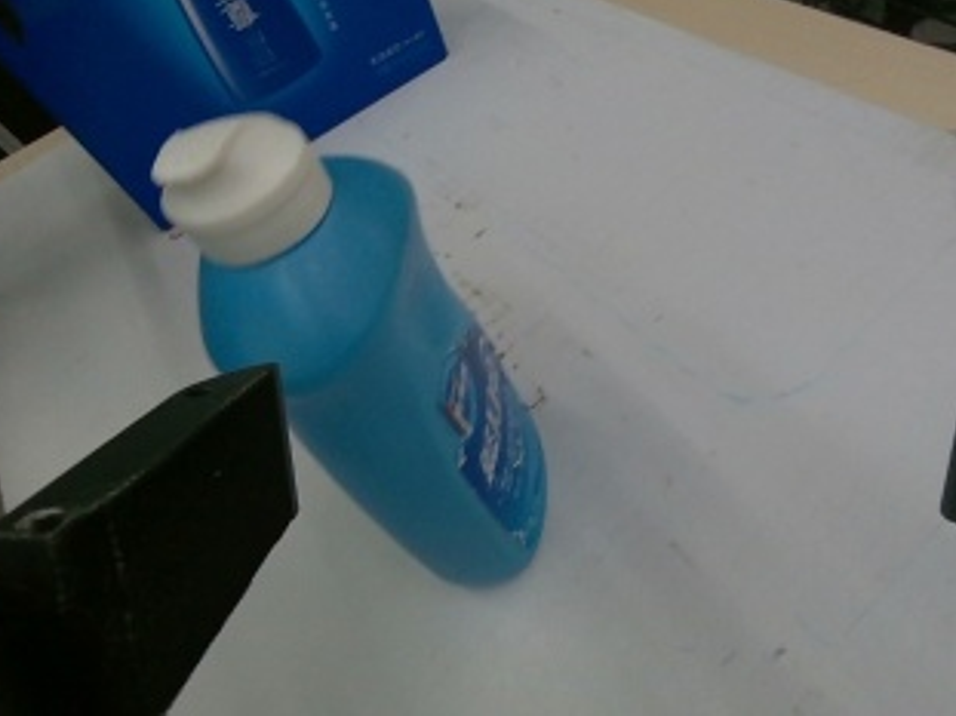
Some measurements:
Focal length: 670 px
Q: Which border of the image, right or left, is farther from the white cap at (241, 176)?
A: right
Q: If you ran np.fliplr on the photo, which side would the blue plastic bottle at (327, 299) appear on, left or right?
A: right
